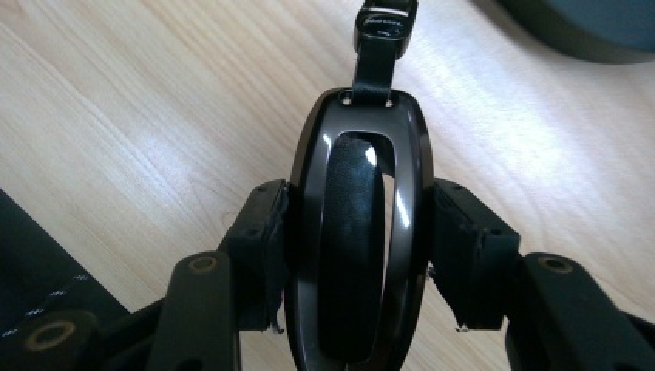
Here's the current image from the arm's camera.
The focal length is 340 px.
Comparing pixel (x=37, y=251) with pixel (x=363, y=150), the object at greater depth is pixel (x=37, y=251).
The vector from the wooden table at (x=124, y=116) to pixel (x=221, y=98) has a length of 6.2 centimeters.
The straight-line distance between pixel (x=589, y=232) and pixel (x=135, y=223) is 26.6 centimeters.
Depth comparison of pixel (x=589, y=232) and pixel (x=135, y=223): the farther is pixel (x=135, y=223).
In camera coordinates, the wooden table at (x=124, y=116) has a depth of 20.0 centimeters.
